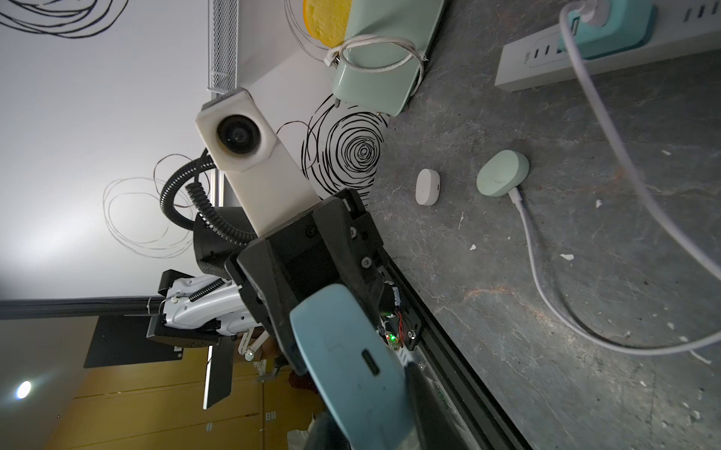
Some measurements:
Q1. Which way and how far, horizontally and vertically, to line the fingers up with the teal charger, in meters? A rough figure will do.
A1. Right by 0.21 metres / up by 0.13 metres.

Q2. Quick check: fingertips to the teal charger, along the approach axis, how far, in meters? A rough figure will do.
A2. 0.18 metres.

